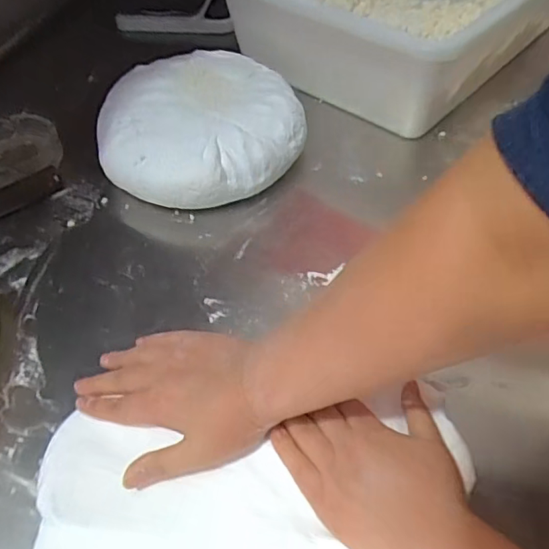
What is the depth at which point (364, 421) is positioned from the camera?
14.58 inches

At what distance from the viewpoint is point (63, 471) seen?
37.5cm

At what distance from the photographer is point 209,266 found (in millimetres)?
527

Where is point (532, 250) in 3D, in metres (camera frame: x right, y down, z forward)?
(0.113, -0.011, 0.233)

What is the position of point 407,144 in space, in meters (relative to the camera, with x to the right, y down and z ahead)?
(0.163, -0.159, 0.648)

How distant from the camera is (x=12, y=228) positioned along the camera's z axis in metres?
0.559

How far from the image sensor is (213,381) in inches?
14.37

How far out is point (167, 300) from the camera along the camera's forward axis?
49.7 cm

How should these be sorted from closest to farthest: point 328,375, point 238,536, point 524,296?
1. point 524,296
2. point 328,375
3. point 238,536

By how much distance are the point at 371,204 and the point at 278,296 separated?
174 mm

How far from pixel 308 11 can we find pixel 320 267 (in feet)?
0.945

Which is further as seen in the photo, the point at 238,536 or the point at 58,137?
the point at 58,137

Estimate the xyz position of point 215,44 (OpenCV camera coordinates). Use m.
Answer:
(-0.095, -0.367, 0.843)

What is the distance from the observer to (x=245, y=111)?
1.871 feet

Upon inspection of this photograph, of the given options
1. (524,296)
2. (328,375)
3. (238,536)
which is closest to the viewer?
(524,296)

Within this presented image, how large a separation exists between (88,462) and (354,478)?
0.617ft

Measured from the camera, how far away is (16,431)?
42.1 cm

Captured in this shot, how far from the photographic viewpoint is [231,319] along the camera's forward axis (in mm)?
486

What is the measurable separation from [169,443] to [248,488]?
2.47 inches

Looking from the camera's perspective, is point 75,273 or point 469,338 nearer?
point 469,338

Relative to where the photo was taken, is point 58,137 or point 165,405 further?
point 58,137

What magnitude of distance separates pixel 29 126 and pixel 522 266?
23.27 inches

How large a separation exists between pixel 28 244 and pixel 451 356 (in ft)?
1.460
